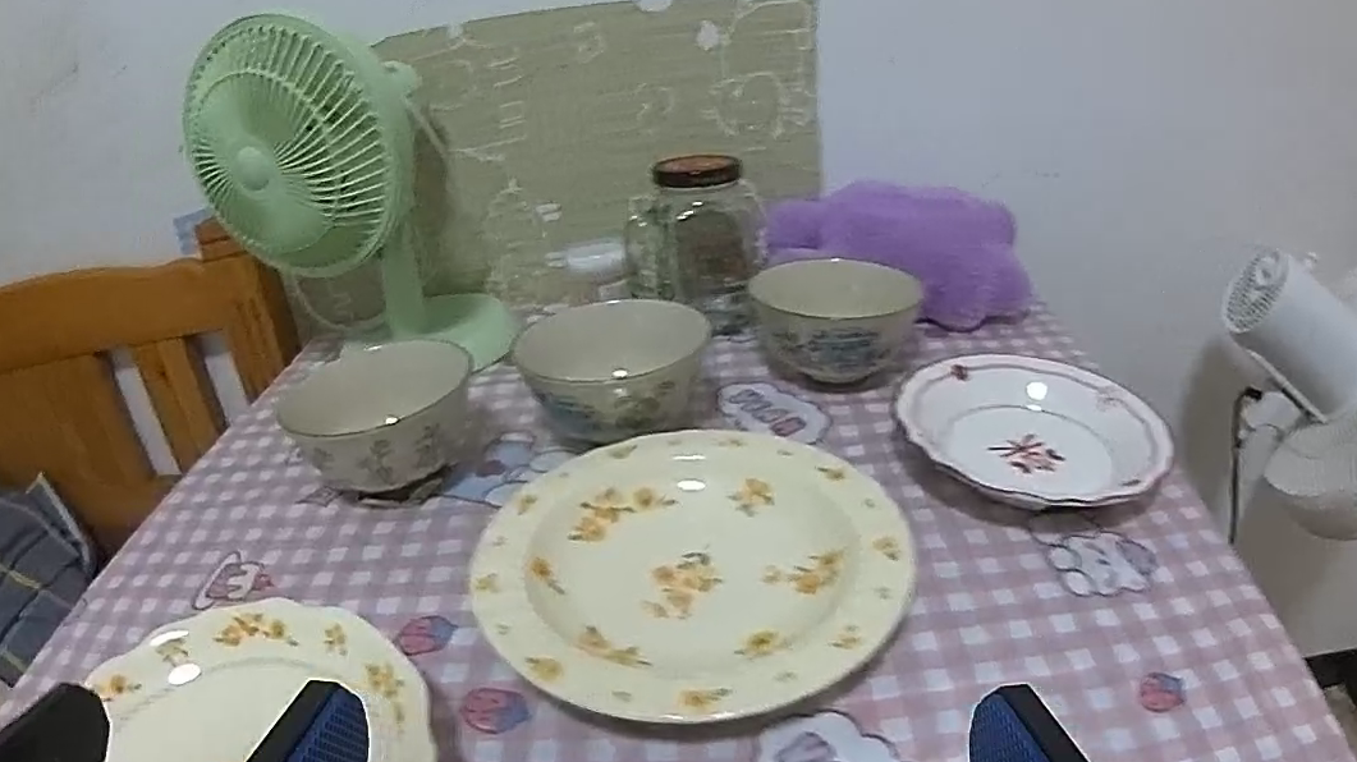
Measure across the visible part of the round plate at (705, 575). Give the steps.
Actual size ≈ 20.2 cm
Opposite edges: (471, 577), (913, 577)
Size in the image = 913 - 471 = 442 px
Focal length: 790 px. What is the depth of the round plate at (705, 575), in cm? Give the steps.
Distance = focal length · actual size / size in the image = 790 · 20.2 / 442 = 36.1 cm
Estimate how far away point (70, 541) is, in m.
0.880
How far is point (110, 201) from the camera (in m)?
0.705
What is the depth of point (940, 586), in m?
0.374
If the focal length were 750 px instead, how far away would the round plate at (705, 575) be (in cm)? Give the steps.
Distance = focal length · actual size / size in the image = 750 · 20.2 / 442 = 34.3 cm
